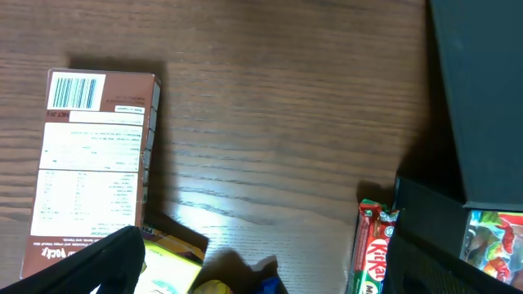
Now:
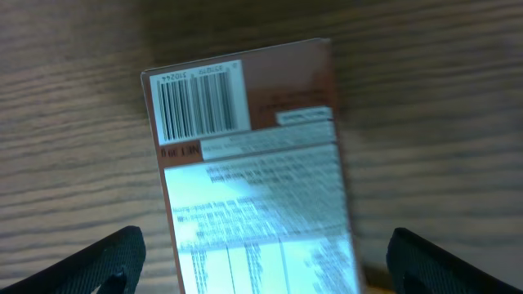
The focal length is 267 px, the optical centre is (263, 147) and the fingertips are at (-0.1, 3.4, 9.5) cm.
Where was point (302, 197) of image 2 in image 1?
[116, 150]
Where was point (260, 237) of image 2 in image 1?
[88, 168]
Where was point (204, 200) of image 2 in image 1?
[63, 143]
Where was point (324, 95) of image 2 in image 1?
[143, 101]
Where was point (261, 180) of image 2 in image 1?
[97, 138]
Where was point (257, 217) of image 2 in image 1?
[89, 157]
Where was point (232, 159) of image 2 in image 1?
[84, 124]
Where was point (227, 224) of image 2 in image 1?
[72, 158]
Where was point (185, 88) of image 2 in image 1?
[71, 82]
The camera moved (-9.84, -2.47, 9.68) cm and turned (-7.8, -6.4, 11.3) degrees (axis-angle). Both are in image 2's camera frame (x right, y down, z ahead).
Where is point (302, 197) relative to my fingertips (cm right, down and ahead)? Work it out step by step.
In image 1: (116, 150)
Lens distortion: small
Without the rotation = (116, 150) rotated by (7.8, 6.4, -11.3) degrees = (152, 139)
Parallax in x = 152 - 302 = -150 px
Pixels from centre = 152 - 263 = -111 px
Depth = (focal length * move right - pixels from centre * move ahead) / parallax = (267 * (-9.84) - (-111) * 9.68) / (-150) = (-2627.28 - (-1074.48)) / (-150) = -1552.8 / (-150) = 10.4 cm
Right of the camera = (x - centre x) * depth / focal length = (302 - 263) * 10.4 / 267 = 1.5 cm
Down from the camera = (y - centre y) * depth / focal length = (197 - 147) * 10.4 / 267 = 1.9 cm
From the fingertips = (right, down, depth) - fingertips = (1.5, 1.9, 10.4) - (-0.1, 3.4, 9.5) = (1.6, -1.5, 0.9) cm
Between the fingers? maybe
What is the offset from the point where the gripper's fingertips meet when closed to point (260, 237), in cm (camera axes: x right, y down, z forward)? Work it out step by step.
In image 1: (88, 168)
Lens distortion: small
Without the rotation = (88, 168) rotated by (7.8, 6.4, -11.3) degrees = (132, 160)
Parallax in x = 132 - 260 = -128 px
Pixels from centre = 132 - 263 = -131 px
Depth = (focal length * move right - pixels from centre * move ahead) / parallax = (267 * (-9.84) - (-131) * 9.68) / (-128) = (-2627.28 - (-1268.08)) / (-128) = -1359.2 / (-128) = 10.6 cm
Right of the camera = (x - centre x) * depth / focal length = (260 - 263) * 10.6 / 267 = -0.1 cm
Down from the camera = (y - centre y) * depth / focal length = (237 - 147) * 10.6 / 267 = 3.6 cm
From the fingertips = (right, down, depth) - fingertips = (-0.1, 3.6, 10.6) - (-0.1, 3.4, 9.5) = (0.0, 0.2, 1.1) cm
Between the fingers? maybe
